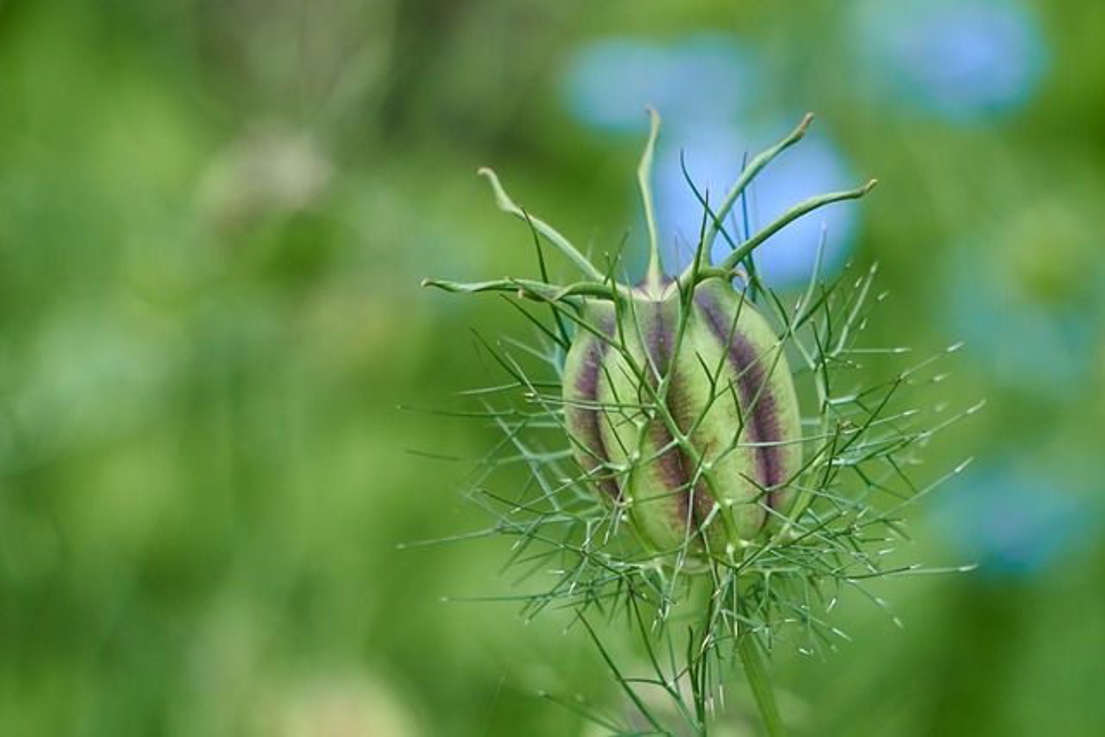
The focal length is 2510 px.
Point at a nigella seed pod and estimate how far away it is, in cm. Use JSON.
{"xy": [675, 380], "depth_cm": 24.4}
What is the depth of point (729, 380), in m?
0.241
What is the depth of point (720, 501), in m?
0.245
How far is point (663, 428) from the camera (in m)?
0.245
